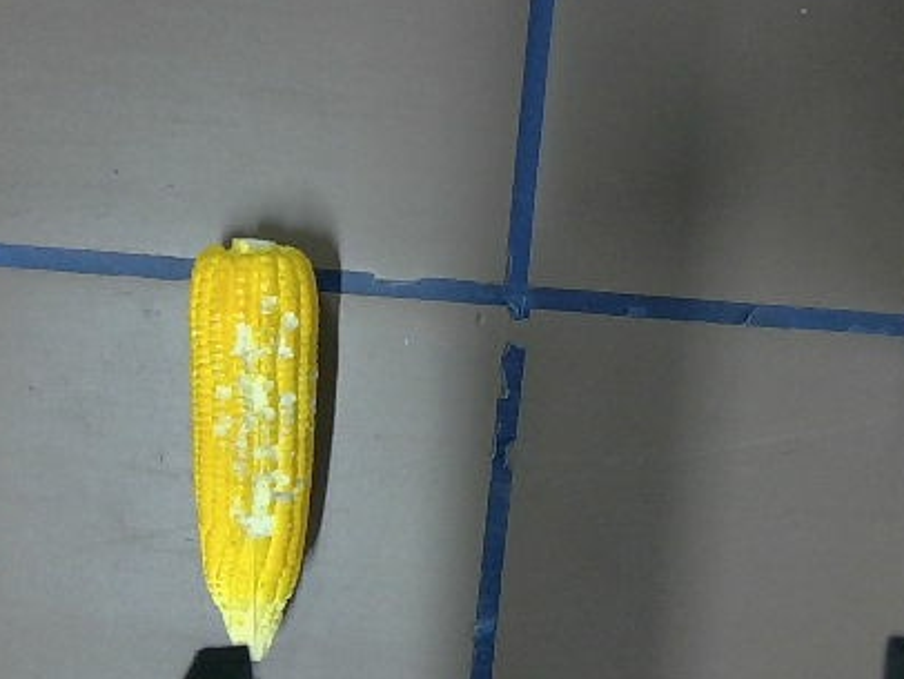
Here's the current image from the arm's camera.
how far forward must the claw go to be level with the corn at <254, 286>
Roughly 9.5 inches
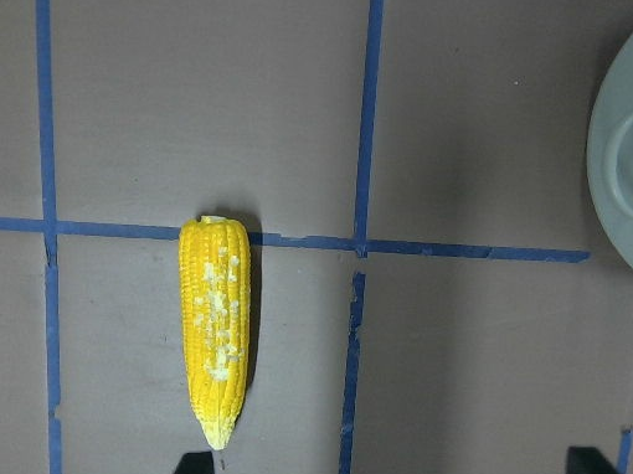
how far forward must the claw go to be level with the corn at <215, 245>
Roughly 9.7 inches
